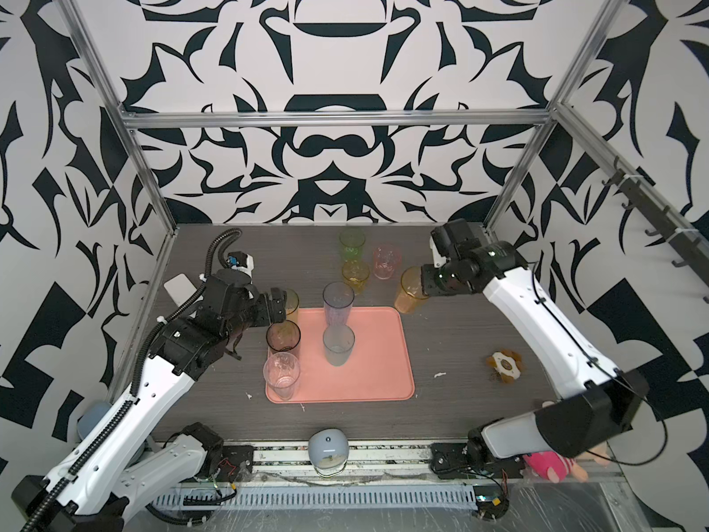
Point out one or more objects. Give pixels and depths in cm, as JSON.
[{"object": "blue tall glass", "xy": [338, 301], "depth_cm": 86.9}, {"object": "green short glass", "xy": [352, 240], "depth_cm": 107.7}, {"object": "clear tall glass", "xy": [282, 369], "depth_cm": 82.8}, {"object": "white slotted cable duct", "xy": [355, 495], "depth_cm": 71.7}, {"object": "white round timer device", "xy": [329, 448], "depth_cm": 69.8}, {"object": "yellow short glass", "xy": [350, 273], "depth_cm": 102.0}]
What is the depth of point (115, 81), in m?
0.90
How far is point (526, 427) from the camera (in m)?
0.54
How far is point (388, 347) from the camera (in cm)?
91.9
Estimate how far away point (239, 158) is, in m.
1.08
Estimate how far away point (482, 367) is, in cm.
90.7
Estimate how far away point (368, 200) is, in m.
1.21
